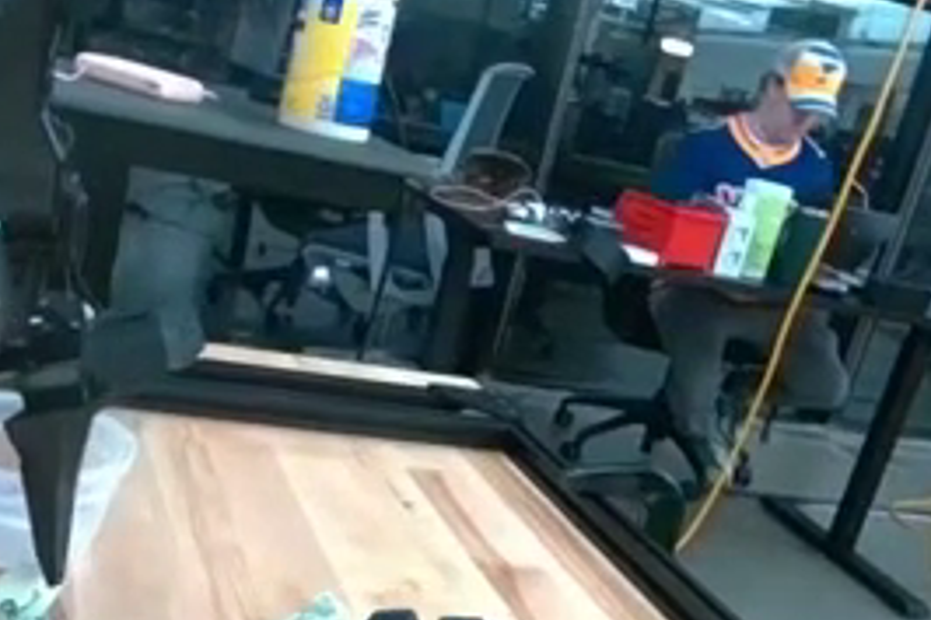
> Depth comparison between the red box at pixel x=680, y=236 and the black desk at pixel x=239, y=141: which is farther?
red box
